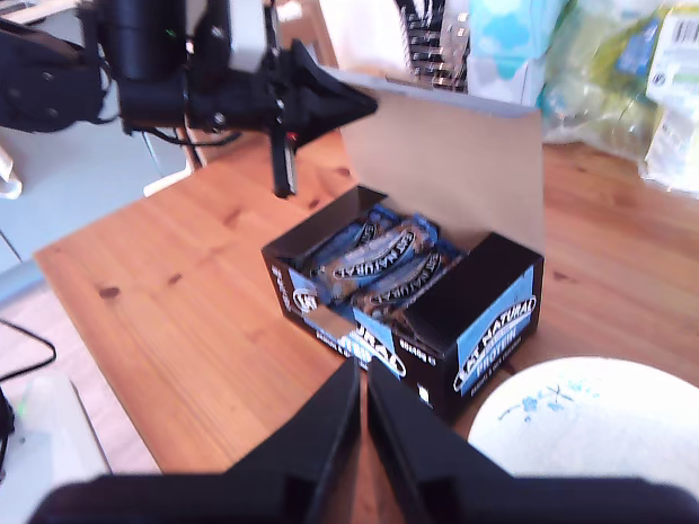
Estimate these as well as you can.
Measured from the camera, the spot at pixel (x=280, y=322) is 21.9 in away.
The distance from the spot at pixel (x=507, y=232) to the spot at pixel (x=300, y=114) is 8.1 in.
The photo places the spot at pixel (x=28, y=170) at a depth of 77.3 in.
